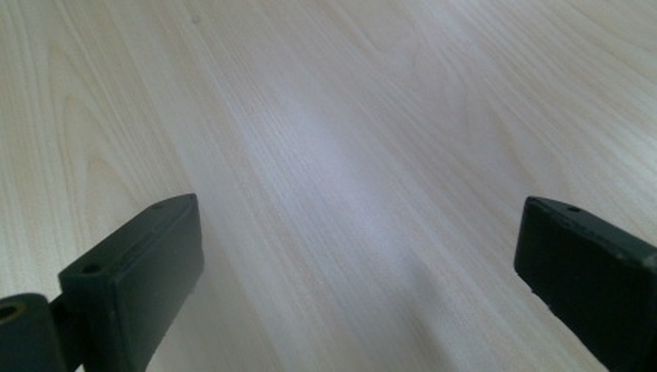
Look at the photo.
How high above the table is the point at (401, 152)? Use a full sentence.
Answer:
Measured up from the table, the point at (401, 152) is at 0.0 centimetres.
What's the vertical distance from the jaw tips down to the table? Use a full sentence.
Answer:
The fingertips are 4.1 centimetres off the table.
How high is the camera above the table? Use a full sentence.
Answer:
The camera is 14.7 centimetres above the table.
